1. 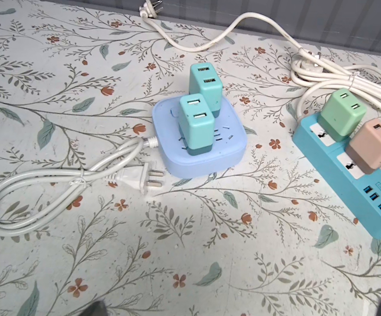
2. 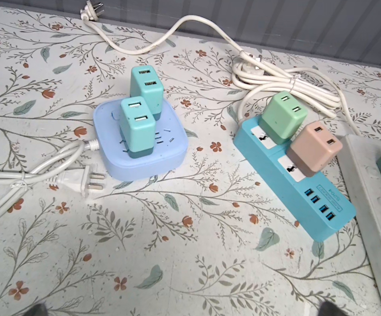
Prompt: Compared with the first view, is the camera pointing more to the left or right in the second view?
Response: right

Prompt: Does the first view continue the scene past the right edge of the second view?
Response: no

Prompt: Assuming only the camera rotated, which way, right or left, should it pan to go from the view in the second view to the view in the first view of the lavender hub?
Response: left

